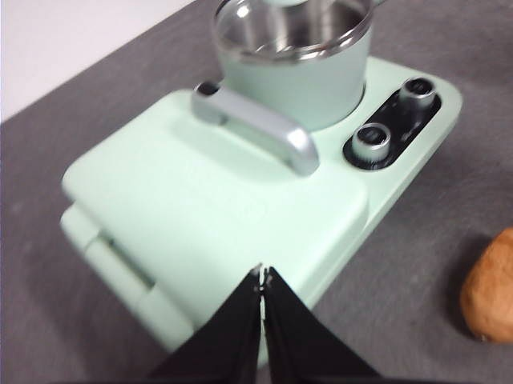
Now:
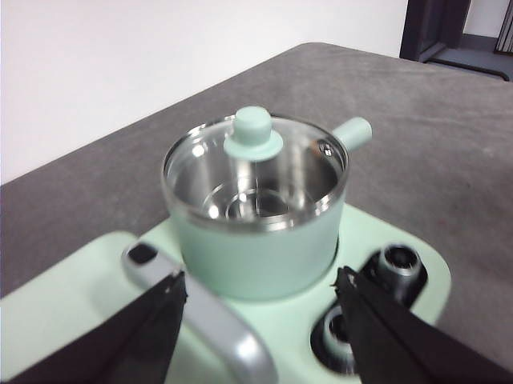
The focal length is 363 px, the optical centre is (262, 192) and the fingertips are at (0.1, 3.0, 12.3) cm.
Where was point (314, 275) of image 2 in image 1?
[344, 108]
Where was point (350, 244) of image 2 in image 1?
[375, 88]
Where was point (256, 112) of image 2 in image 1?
out of view
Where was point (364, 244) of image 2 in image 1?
[387, 85]
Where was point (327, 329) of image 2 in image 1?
[355, 137]
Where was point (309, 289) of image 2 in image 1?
[340, 121]
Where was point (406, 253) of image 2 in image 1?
[424, 82]
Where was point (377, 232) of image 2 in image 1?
[398, 74]
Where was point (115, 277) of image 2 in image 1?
[187, 118]
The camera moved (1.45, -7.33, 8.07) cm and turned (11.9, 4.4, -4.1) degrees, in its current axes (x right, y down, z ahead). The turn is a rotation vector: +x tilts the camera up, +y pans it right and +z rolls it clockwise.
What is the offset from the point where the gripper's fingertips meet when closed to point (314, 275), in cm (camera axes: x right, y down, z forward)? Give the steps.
Match in image 1: (344, 108)
Lens distortion: small
Without the rotation = (344, 108) rotated by (-11.9, -4.4, 4.1) degrees = (316, 190)
Shift in y = 190 − 275 = -85 px
Pixels from centre = 190 − 192 = -2 px
Depth = (focal length × move down − pixels from centre × move ahead) / shift = (363 × (-7.33) − (-2) × 8.07) / (-85) = (-2660.79 − (-16.14)) / (-85) = -2644.65 / (-85) = 31.1 cm
Right of the camera = (x − centre x) × depth / focal length = (314 − 262) × 31.1 / 363 = 4.5 cm
Down from the camera = (y − centre y) × depth / focal length = (275 − 192) × 31.1 / 363 = 7.1 cm
From the fingertips = (right, down, depth) − fingertips = (4.5, 7.1, 31.1) − (0.1, 3.0, 12.3) = (4.4, 4.1, 18.8) cm
Between the fingers? no
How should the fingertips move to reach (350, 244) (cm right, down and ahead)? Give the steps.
Match in image 1: (375, 88)
Lens distortion: small
Without the rotation = (375, 88) rotated by (-11.9, -4.4, 4.1) degrees = (346, 174)
Shift in y = 174 − 244 = -70 px
Pixels from centre = 174 − 192 = -18 px
Depth = (focal length × move down − pixels from centre × move ahead) / shift = (363 × (-7.33) − (-18) × 8.07) / (-70) = (-2660.79 − (-145.26)) / (-70) = -2515.53 / (-70) = 35.9 cm
Right of the camera = (x − centre x) × depth / focal length = (350 − 262) × 35.9 / 363 = 8.7 cm
Down from the camera = (y − centre y) × depth / focal length = (244 − 192) × 35.9 / 363 = 5.1 cm
From the fingertips = (right, down, depth) − fingertips = (8.7, 5.1, 35.9) − (0.1, 3.0, 12.3) = (8.6, 2.1, 23.6) cm
Between the fingers? no
